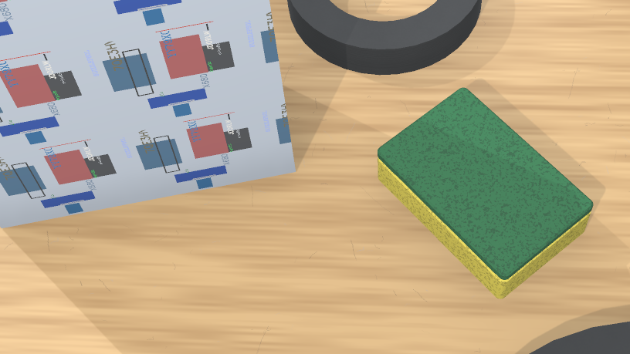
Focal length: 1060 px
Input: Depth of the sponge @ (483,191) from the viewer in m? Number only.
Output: 0.525
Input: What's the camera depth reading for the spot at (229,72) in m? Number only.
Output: 0.485
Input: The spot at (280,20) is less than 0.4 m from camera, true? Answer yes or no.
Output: No.
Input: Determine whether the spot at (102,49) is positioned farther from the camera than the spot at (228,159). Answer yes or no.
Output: No.
